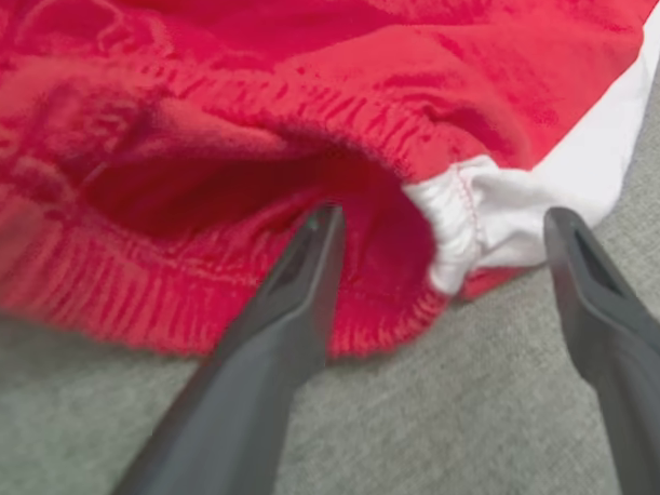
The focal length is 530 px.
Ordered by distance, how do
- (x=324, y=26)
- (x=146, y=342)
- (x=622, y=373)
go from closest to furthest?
1. (x=622, y=373)
2. (x=146, y=342)
3. (x=324, y=26)

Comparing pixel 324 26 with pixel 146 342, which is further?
pixel 324 26

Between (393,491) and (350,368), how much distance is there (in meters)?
0.022

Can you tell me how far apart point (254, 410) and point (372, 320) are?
0.128ft

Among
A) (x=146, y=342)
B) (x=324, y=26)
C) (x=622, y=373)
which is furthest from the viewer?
(x=324, y=26)

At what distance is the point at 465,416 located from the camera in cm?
10.3

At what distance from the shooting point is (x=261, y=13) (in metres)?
0.141

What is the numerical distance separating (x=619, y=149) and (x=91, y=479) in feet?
0.483

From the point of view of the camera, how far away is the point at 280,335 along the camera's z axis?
0.079 meters

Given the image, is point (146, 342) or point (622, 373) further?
point (146, 342)

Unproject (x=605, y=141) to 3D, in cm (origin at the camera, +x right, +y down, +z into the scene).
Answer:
(8.2, -3.1, 14.4)

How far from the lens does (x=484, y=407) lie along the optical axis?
104 millimetres

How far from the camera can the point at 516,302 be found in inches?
4.66

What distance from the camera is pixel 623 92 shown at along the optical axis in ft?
0.515

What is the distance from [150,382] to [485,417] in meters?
0.060

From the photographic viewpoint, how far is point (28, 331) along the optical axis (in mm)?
101

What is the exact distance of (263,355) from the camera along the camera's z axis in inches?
3.02

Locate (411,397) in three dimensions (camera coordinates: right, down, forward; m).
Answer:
(0.015, 0.028, 0.103)

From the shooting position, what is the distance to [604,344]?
7.0 cm

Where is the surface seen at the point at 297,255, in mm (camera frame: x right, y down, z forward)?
(-5, 1, 92)

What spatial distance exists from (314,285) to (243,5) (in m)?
0.089

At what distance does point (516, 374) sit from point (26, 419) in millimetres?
84
